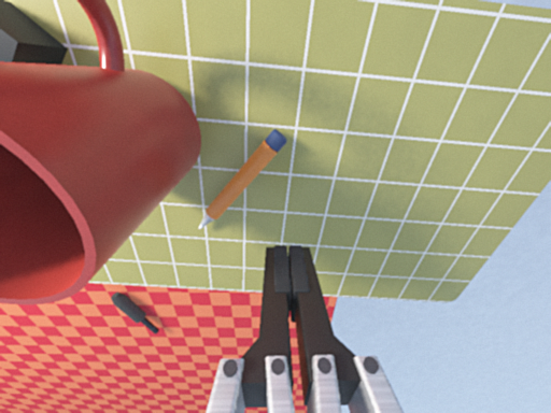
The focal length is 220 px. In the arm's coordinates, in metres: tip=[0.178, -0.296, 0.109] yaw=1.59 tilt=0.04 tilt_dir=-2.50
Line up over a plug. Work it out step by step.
Plug: pixel (132, 311)
Spot straight below the gripper: (283, 206)
Error right in the picture ≈ -0.157 m
Error up in the picture ≈ -0.127 m
Picture right, in the arm's axes = (cos(yaw), sin(yaw)) = (cos(1.59), sin(1.59)) = (-0.019, 1.000)
Picture up, in the arm's axes = (-sin(yaw), cos(yaw)) = (-1.000, -0.019)
Move = error right × picture right + error up × picture up = -0.157 × (-0.019, 1.000) + (-0.127) × (-1.000, -0.019) = (0.130, -0.155) m
Target = tip + move = (0.178, -0.296) + (0.130, -0.155) = (0.308, -0.451) m
Distance to move = √(0.130² + (-0.155)²) = 0.202 m
Already lined up (within 0.02 m)? 0.202 ≥ 0.02, so no
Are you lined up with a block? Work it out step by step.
Block: pixel (26, 39)
Spot straight below the gripper: (283, 206)
Error right in the picture ≈ -0.129 m
Error up in the picture ≈ 0.105 m
Picture right, in the arm's axes = (cos(yaw), sin(yaw)) = (cos(1.59), sin(1.59)) = (-0.019, 1.000)
Picture up, in the arm's axes = (-sin(yaw), cos(yaw)) = (-1.000, -0.019)
Move = error right × picture right + error up × picture up = -0.129 × (-0.019, 1.000) + 0.105 × (-1.000, -0.019) = (-0.103, -0.131) m
Target = tip + move = (0.178, -0.296) + (-0.103, -0.131) = (0.075, -0.427) m
Distance to move = √((-0.103)² + (-0.131)²) = 0.167 m
Lined up (within 0.02 m)? 0.167 ≥ 0.02, so no
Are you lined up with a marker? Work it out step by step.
Marker: pixel (244, 175)
Spot straight below the gripper: (283, 206)
Error right in the picture ≈ -0.028 m
Error up in the picture ≈ 0.032 m
Picture right, in the arm's axes = (cos(yaw), sin(yaw)) = (cos(1.59), sin(1.59)) = (-0.019, 1.000)
Picture up, in the arm's axes = (-sin(yaw), cos(yaw)) = (-1.000, -0.019)
Move = error right × picture right + error up × picture up = -0.028 × (-0.019, 1.000) + 0.032 × (-1.000, -0.019) = (-0.031, -0.029) m
Target = tip + move = (0.178, -0.296) + (-0.031, -0.029) = (0.147, -0.325) m
Distance to move = √((-0.031)² + (-0.029)²) = 0.042 m
Lined up (within 0.02 m)? 0.042 ≥ 0.02, so no
